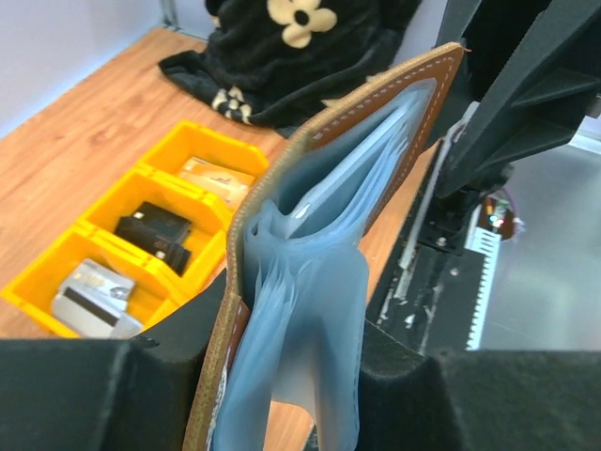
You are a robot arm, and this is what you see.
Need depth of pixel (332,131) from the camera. 8.5 cm
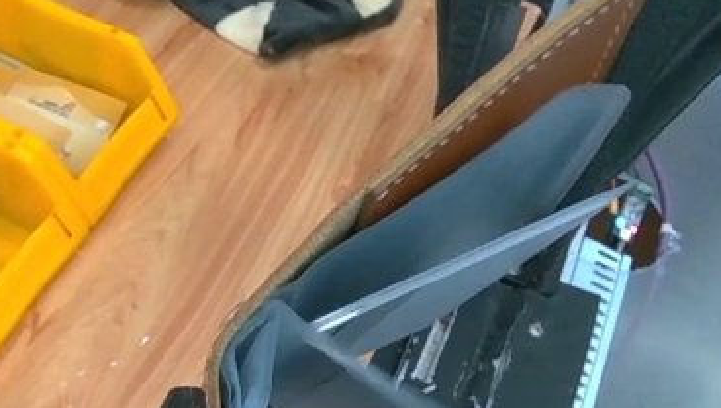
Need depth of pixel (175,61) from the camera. 68.7 cm
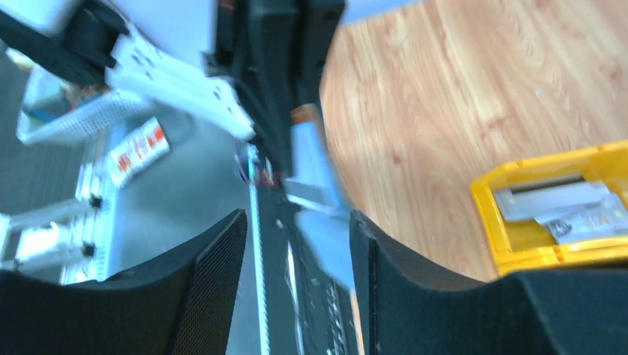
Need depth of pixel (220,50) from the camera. 20.8 cm
